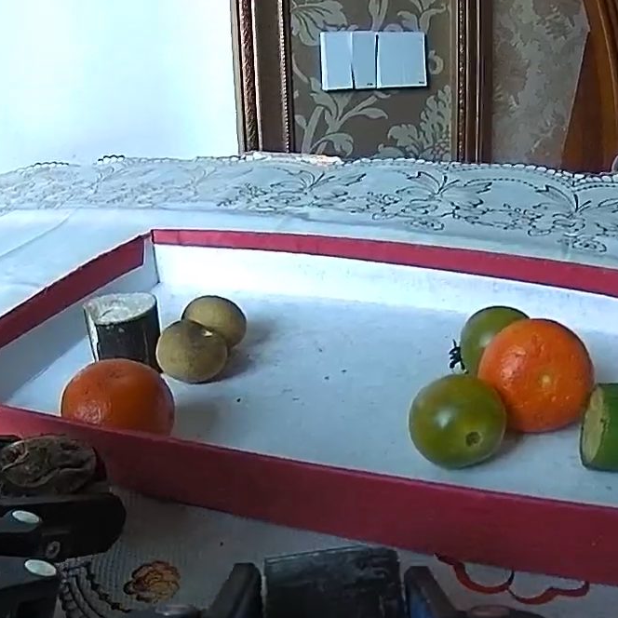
(1) Consider the green fruit at [457, 415]. Is the tray at [297, 436] to its right or its left in the image?
Solution: left
(2) Is the green fruit at [457, 415] too wide for a 3 inches grip?
Solution: No.
